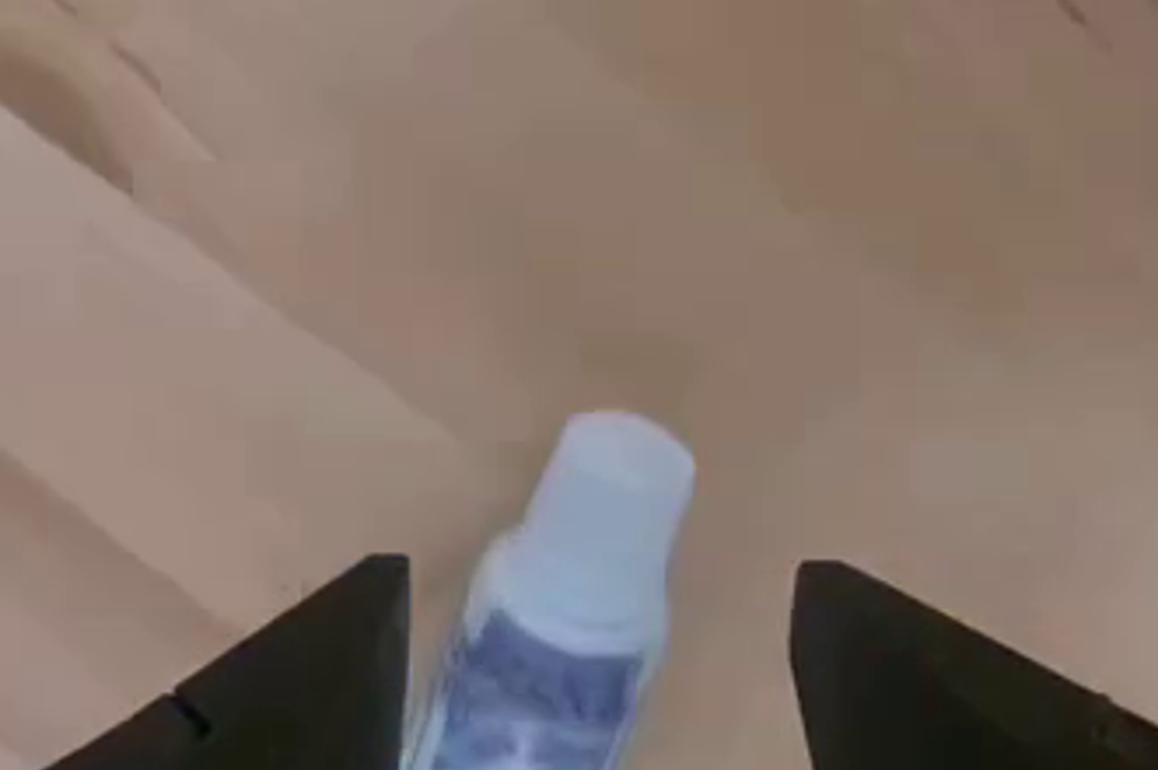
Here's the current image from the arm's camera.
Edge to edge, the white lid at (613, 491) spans 17 millimetres.
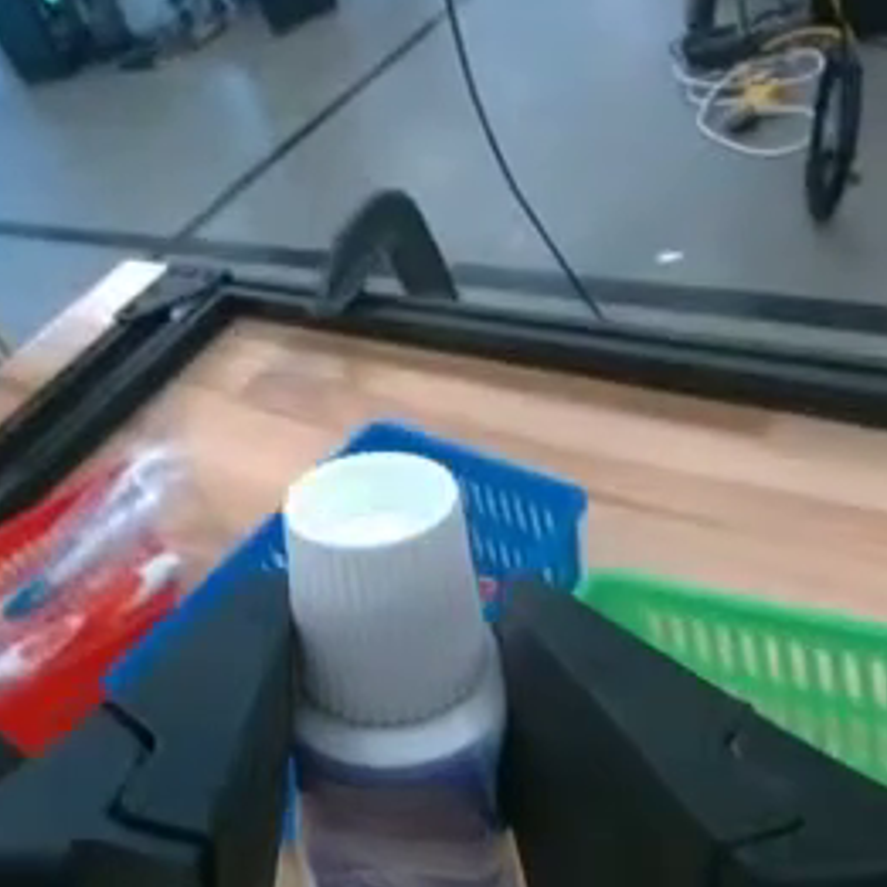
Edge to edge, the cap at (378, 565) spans 15 millimetres.
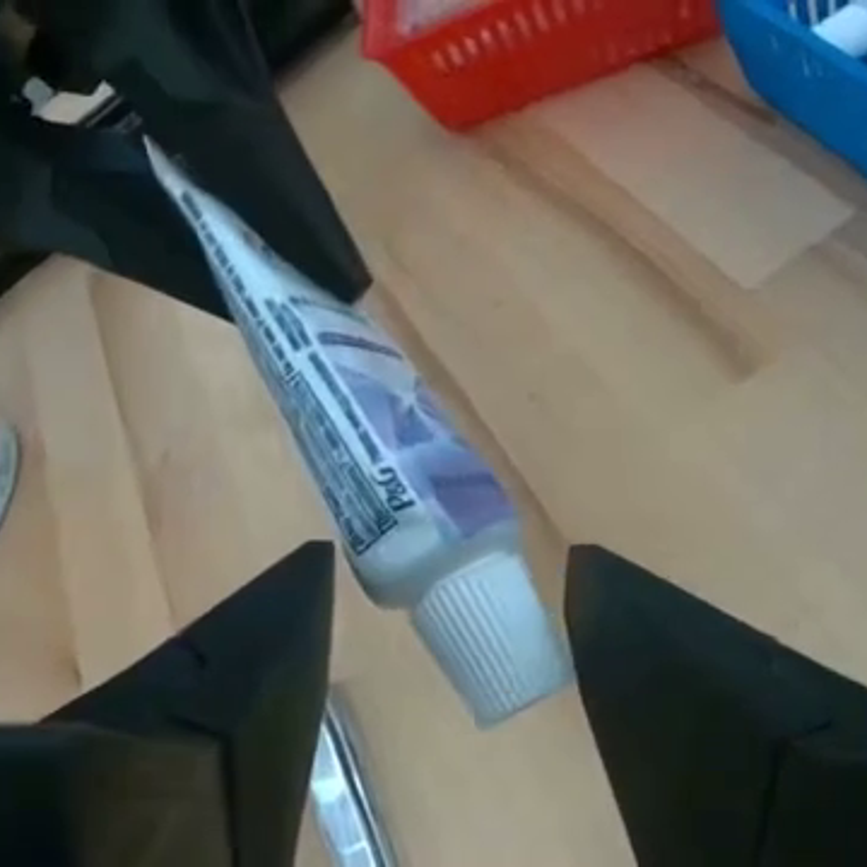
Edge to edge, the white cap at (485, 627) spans 15 millimetres.
